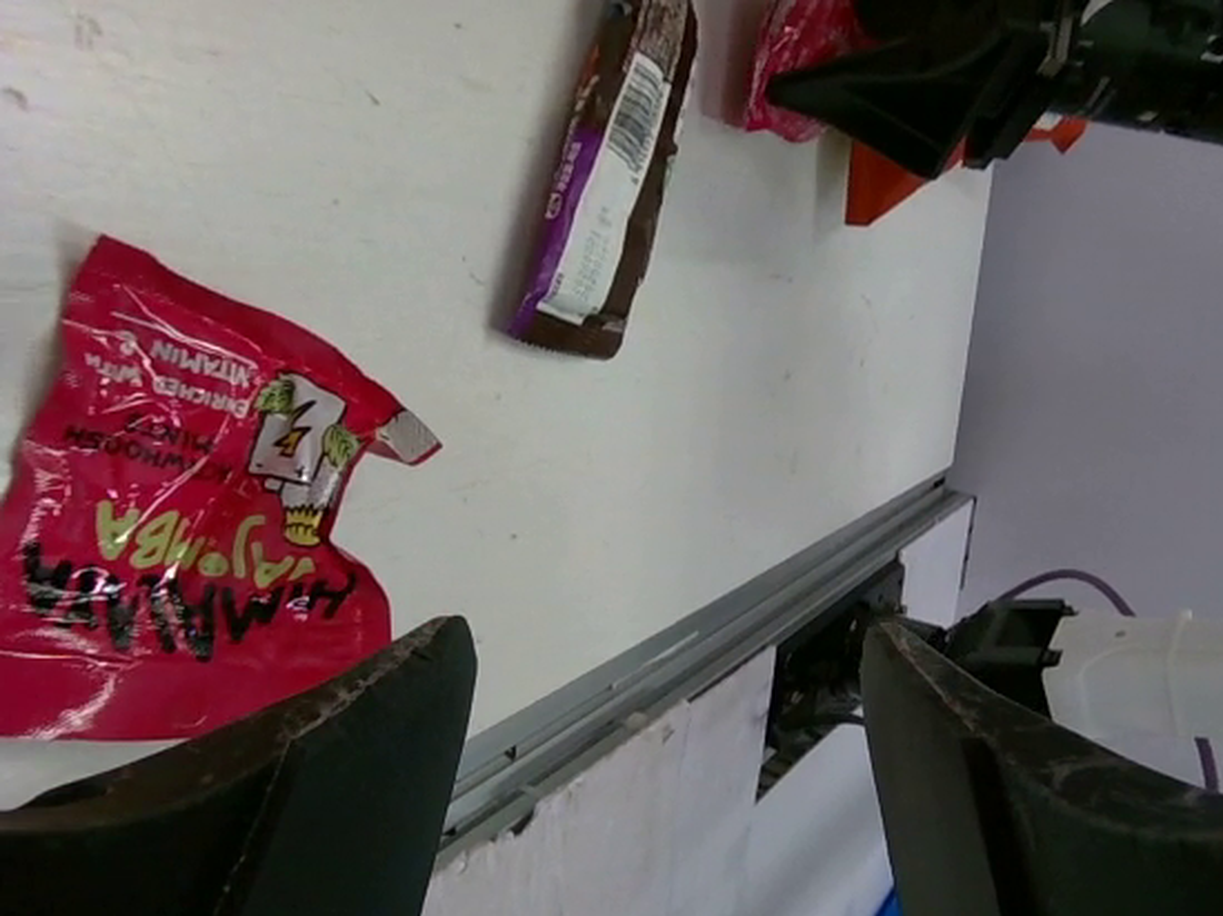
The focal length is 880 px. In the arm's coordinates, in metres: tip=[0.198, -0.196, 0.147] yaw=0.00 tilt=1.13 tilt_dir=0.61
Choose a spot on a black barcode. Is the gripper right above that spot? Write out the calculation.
Black barcode: pixel (634, 121)
Spot straight below the gripper: (282, 540)
Error right in the picture ≈ 0.137 m
Error up in the picture ≈ 0.100 m
Picture right, in the arm's axes = (cos(yaw), sin(yaw)) = (cos(0.00), sin(0.00)) = (1.000, 0.000)
Picture up, in the arm's axes = (-sin(yaw), cos(yaw)) = (0.000, 1.000)
Move = error right * picture right + error up * picture up = 0.137 * (1.000, 0.000) + 0.100 * (0.000, 1.000) = (0.137, 0.100) m
New position = tip + move = (0.198, -0.196) + (0.137, 0.100) = (0.335, -0.096) m
Length of the move = sqrt(0.137^2 + 0.100^2) = 0.170 m
Lined up (within 0.02 m)? 0.170 >= 0.02, so no
